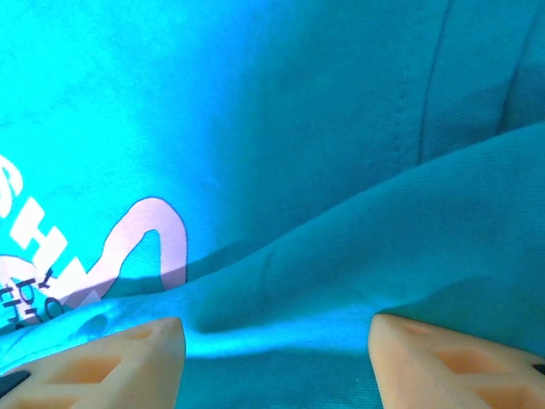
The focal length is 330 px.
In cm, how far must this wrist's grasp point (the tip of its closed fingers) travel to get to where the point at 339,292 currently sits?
2.0

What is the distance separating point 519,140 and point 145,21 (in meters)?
0.11

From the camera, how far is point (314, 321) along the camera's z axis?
9.5 cm

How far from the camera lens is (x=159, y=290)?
0.13 metres

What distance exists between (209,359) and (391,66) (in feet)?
0.35

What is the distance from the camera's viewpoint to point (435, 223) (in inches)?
2.96

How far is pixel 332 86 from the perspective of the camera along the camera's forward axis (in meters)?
0.08

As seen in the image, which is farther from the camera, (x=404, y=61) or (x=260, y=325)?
(x=260, y=325)

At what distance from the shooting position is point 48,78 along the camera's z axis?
12.7 centimetres

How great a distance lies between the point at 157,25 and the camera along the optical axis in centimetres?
10.1

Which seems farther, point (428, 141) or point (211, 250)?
point (211, 250)

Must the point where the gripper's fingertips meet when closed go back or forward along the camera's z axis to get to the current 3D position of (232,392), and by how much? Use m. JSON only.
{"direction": "forward", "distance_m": 0.020}

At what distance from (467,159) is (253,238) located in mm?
63

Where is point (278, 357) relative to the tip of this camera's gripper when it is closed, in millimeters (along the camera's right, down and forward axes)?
(0, 14, 13)

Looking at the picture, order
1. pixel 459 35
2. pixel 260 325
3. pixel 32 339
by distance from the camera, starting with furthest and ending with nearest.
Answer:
1. pixel 32 339
2. pixel 260 325
3. pixel 459 35

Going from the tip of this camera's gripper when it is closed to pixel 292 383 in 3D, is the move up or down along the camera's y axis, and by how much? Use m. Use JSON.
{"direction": "down", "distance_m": 0.021}

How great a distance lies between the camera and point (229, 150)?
3.99 inches

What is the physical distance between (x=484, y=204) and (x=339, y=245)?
1.33 inches

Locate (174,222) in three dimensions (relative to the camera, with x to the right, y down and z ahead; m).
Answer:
(-0.036, 0.007, 0.118)

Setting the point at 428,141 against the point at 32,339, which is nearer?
the point at 428,141

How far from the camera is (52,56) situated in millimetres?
123

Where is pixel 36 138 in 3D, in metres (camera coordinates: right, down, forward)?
(-0.101, -0.028, 0.139)

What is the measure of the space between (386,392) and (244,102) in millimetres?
86

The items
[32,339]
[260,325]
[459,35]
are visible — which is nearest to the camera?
[459,35]

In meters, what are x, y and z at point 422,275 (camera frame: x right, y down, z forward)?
(0.035, 0.017, 0.078)

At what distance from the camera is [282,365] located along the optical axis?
106 mm

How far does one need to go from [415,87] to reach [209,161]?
6.2 cm
